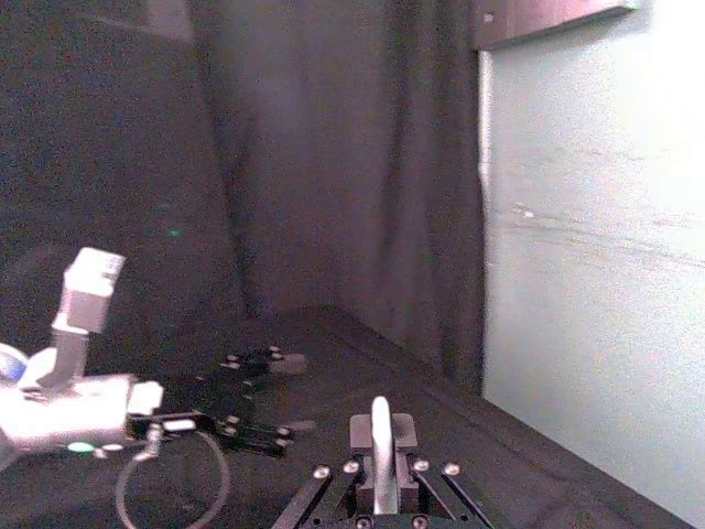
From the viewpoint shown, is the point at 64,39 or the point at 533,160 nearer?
the point at 64,39

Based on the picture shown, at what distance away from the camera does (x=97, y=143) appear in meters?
0.653

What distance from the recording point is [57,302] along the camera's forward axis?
695 mm

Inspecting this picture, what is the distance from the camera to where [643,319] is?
64.5 cm

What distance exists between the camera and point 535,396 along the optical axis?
0.864 m

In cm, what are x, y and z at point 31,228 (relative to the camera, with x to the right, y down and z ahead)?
(-48.7, -5.5, 65.2)

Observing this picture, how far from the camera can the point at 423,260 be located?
85.2 centimetres

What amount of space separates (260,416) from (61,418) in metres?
0.282

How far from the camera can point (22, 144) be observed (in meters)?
0.619

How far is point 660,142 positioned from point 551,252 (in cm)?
24.1

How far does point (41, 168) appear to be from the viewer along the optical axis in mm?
635

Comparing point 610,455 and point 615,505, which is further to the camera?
point 610,455

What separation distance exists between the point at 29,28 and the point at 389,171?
1.874 ft

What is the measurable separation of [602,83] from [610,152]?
0.328ft

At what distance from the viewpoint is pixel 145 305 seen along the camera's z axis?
2.450 ft

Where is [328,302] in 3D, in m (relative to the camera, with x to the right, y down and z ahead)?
(-0.046, 0.074, 0.863)

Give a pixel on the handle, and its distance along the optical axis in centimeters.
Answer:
(380, 435), 14.1 centimeters

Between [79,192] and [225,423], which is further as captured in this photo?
[79,192]
